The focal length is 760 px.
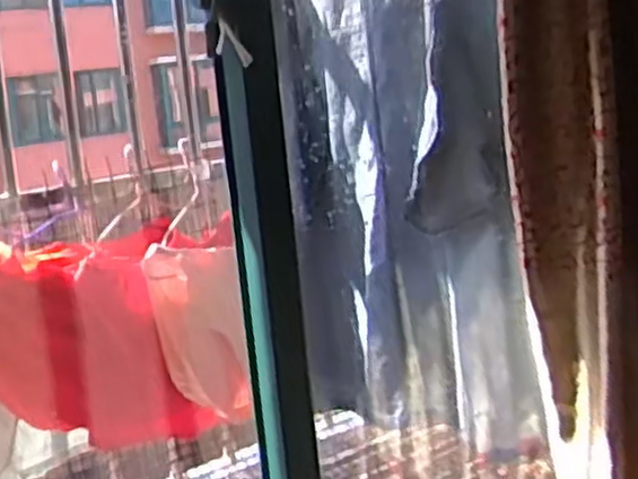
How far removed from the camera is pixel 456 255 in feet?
3.195

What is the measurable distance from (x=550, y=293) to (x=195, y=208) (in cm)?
56.7

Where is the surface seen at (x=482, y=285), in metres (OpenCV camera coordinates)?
(0.191, 0.051, 0.977)

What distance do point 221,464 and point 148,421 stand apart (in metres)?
0.149

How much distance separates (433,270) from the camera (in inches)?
38.82

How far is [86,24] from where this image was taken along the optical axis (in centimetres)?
109.9

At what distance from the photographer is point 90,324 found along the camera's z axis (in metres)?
1.040

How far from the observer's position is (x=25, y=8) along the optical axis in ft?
3.380

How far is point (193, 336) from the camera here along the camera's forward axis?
1.084m

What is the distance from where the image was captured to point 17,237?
1026mm

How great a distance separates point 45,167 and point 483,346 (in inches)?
24.86

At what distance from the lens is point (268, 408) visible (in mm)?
707

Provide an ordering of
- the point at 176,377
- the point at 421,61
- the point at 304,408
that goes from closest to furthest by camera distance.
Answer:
the point at 304,408 → the point at 421,61 → the point at 176,377

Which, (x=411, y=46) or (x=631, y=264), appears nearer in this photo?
(x=631, y=264)

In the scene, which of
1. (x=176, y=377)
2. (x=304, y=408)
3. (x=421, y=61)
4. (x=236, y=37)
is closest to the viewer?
(x=236, y=37)

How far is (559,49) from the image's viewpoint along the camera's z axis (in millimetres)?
709

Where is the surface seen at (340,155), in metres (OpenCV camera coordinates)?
(0.027, -0.124, 1.121)

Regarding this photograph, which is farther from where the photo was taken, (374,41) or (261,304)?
(374,41)

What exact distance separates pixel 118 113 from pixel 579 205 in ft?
2.169

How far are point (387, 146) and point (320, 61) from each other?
17.7 centimetres

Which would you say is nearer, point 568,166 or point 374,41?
point 568,166

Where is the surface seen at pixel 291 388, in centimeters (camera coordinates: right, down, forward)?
(-2.8, 12.9, 69.8)

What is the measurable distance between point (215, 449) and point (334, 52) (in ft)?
2.162
